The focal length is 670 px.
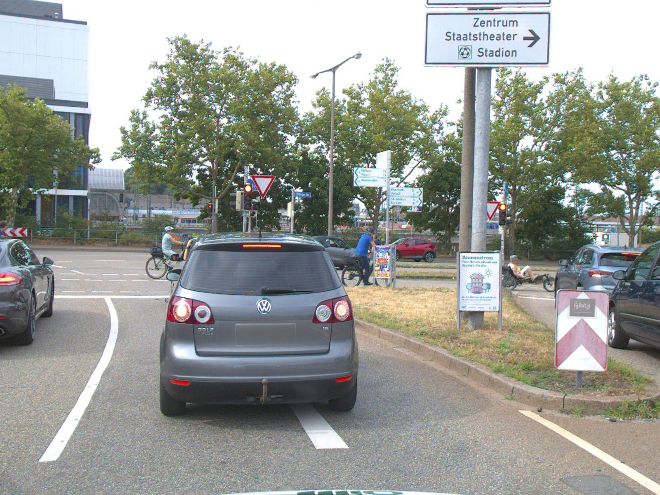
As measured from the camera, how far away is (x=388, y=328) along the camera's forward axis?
1044 cm

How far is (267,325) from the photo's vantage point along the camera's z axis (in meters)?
5.35

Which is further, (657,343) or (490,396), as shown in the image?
(657,343)

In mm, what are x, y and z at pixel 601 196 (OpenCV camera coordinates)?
(23797, -4301, 58982)

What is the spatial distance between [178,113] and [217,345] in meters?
38.5

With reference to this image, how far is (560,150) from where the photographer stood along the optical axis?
170 ft

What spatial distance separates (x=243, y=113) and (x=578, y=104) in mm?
25546

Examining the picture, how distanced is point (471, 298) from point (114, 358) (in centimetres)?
530

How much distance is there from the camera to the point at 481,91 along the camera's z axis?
1028 centimetres

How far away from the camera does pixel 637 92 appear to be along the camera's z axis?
54784 millimetres

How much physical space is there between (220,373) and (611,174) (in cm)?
5768

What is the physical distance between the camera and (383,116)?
4537 centimetres

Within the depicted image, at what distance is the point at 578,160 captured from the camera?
50.1 meters

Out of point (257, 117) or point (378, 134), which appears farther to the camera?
point (378, 134)

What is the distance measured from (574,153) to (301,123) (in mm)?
20060

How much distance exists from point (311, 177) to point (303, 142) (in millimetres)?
2432

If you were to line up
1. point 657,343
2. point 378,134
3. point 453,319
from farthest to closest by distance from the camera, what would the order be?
point 378,134 → point 453,319 → point 657,343

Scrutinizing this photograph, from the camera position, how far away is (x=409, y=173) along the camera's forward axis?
4860 centimetres

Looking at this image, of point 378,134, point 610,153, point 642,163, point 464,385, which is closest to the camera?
point 464,385

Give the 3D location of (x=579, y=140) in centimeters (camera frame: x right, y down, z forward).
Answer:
(1877, -769, 5052)

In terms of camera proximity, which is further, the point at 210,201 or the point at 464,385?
the point at 210,201

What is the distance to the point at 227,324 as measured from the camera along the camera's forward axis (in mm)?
5287

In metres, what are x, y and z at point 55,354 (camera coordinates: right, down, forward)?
(-3.49, 1.30, 8.42)
